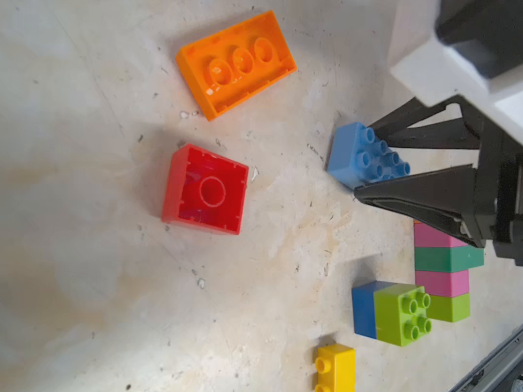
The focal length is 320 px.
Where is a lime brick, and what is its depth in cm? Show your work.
Pixel: (403, 300)
Endpoints: (375, 316), (426, 313)
Span in pixels = sqrt((426 - 375)**2 + (316 - 313)**2) = 51 px
Actual span ~ 3.4 cm
Depth = focal length * actual span / span in pixels = 320 * 3.4 / 51 = 21.3 cm
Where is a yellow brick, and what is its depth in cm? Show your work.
Pixel: (335, 363)
Endpoints: (317, 375), (354, 375)
Span in pixels = 354 - 317 = 37 px
Actual span ~ 2.3 cm
Depth = focal length * actual span / span in pixels = 320 * 2.3 / 37 = 19.9 cm
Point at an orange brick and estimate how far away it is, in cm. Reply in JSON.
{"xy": [232, 64], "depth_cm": 16.3}
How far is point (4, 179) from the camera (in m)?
0.119
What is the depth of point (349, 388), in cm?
20.8
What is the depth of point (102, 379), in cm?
13.7
